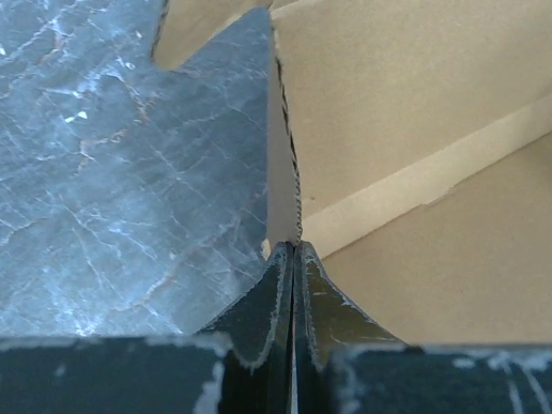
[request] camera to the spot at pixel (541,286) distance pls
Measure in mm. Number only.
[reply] 222
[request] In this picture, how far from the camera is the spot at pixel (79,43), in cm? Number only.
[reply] 21.3
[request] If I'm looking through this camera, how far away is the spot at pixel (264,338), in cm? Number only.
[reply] 7.7
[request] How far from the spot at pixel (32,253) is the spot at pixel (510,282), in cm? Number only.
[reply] 22.3
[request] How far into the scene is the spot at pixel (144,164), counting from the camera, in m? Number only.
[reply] 0.215
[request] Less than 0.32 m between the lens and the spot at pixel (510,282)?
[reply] Yes.
